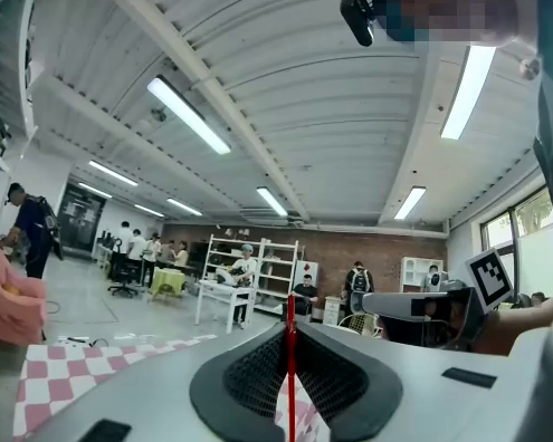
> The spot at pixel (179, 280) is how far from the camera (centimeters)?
324.0
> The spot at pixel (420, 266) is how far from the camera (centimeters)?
315.9
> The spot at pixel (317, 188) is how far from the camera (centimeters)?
334.1
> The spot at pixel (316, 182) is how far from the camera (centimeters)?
316.6
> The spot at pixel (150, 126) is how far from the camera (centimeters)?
228.2
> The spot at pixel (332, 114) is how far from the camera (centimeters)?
170.4
